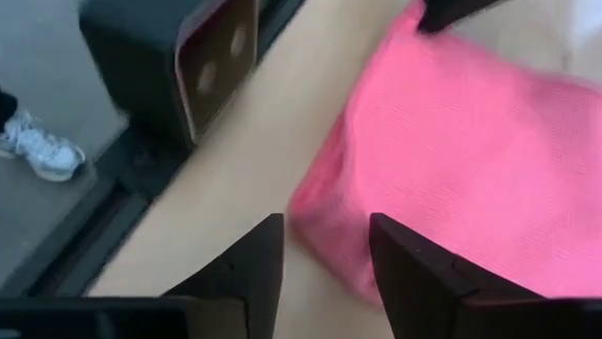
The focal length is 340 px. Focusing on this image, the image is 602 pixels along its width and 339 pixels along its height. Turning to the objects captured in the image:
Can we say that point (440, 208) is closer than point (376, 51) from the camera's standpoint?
Yes

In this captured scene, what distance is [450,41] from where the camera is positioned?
6.85 inches

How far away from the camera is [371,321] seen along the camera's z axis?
0.350 ft

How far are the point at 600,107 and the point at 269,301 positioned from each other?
0.184 meters

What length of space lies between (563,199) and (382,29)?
4.45 inches

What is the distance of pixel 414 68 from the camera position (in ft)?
0.519

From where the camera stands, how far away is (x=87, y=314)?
0.116 feet

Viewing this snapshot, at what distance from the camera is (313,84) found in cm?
14.6

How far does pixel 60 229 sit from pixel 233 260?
6.7 cm

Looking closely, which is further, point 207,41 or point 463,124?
point 463,124

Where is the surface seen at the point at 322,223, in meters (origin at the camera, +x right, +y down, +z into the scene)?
(0.007, 0.018, 0.112)

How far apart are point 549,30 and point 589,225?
0.448 ft

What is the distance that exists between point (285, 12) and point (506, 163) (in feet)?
0.399

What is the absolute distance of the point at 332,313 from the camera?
0.346 feet

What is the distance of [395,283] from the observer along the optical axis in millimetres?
86

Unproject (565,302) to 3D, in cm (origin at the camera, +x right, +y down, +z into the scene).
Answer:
(3.1, 1.5, 3.9)

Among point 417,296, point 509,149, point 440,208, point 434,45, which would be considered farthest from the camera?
point 434,45

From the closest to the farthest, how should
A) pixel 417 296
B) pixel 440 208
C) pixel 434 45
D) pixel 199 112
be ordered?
pixel 417 296 < pixel 199 112 < pixel 440 208 < pixel 434 45

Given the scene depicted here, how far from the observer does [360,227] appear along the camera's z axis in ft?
0.369

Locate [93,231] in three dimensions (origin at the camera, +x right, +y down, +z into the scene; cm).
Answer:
(-6.5, 1.9, 10.4)

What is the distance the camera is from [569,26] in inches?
8.50

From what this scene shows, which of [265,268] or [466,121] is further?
[466,121]
